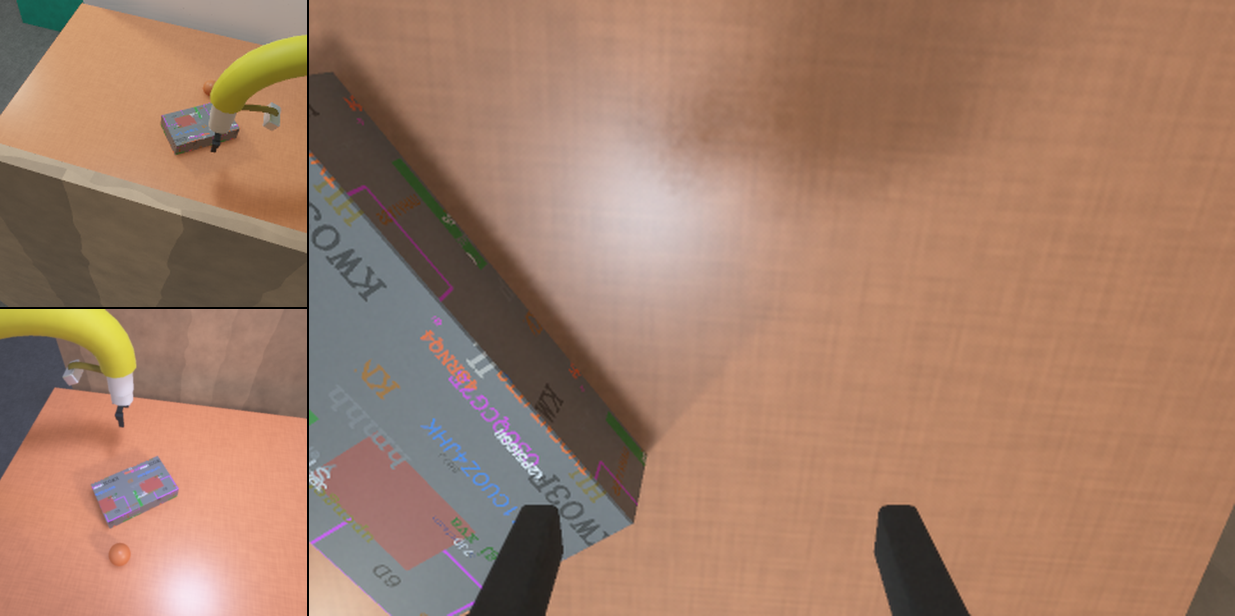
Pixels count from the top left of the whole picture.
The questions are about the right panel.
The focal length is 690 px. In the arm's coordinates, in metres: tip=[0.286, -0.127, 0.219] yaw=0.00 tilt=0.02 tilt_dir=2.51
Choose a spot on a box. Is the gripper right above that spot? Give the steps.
Box: at (366, 355)
Going straight down, the gripper lands at: (726, 264)
Error right in the image ≈ -0.126 m
Error up in the image ≈ -0.019 m
Image right, in the arm's axes = (cos(yaw), sin(yaw)) = (cos(0.00), sin(0.00)) = (1.000, 0.000)
Image up, in the arm's axes = (-sin(yaw), cos(yaw)) = (0.000, 1.000)
Move = error right × image right + error up × image up = -0.126 × (1.000, 0.000) + (-0.019) × (0.000, 1.000) = (-0.126, -0.019) m
New position = tip + move = (0.286, -0.127) + (-0.126, -0.019) = (0.160, -0.146) m
Length of the move = √((-0.126)² + (-0.019)²) = 0.127 m
Lined up (within 0.02 m)? 0.127 ≥ 0.02, so no
